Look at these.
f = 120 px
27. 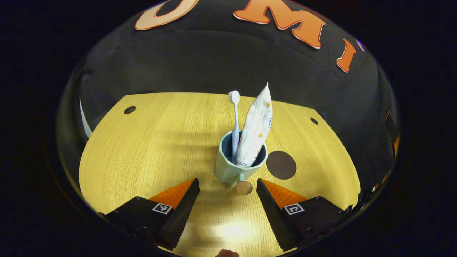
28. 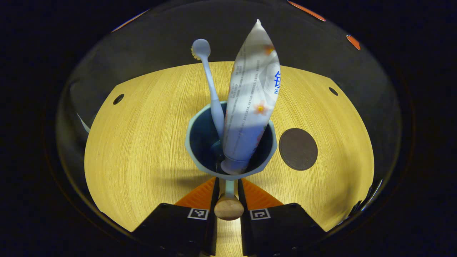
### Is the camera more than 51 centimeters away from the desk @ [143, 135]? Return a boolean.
false

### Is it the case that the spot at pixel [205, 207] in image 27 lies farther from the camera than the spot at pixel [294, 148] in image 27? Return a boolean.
false

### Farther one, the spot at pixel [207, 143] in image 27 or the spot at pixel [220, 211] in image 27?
spot at pixel [207, 143] in image 27

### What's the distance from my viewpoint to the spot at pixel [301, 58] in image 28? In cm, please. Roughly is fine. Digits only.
33

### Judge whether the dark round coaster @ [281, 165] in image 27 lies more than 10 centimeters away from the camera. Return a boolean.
true

